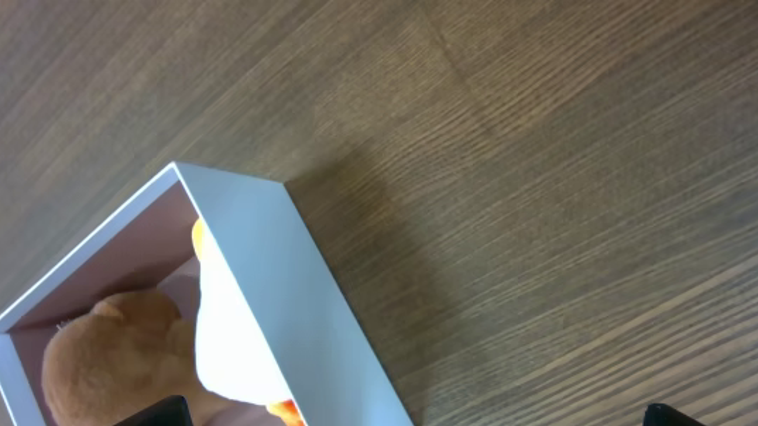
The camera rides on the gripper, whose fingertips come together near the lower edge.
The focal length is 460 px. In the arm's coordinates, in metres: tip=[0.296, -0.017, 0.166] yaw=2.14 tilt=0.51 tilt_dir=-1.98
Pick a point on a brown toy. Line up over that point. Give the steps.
Brown toy: at (110, 358)
Spot straight below the gripper: (518, 308)
Gap right in the image ≈ -0.240 m
Gap up in the image ≈ -0.033 m
Image right, in the arm's axes = (cos(yaw), sin(yaw)) = (cos(2.14), sin(2.14)) = (-0.539, 0.842)
Image up, in the arm's axes = (-sin(yaw), cos(yaw)) = (-0.842, -0.539)
Move = gap right · image right + gap up · image up = -0.240 · (-0.539, 0.842) + (-0.033) · (-0.842, -0.539) = (0.157, -0.184) m
New position = tip + move = (0.296, -0.017) + (0.157, -0.184) = (0.453, -0.201) m
Length of the move = √(0.157² + (-0.184)²) = 0.242 m
Lined up before moving (within 0.02 m)? 0.242 ≥ 0.02, so no
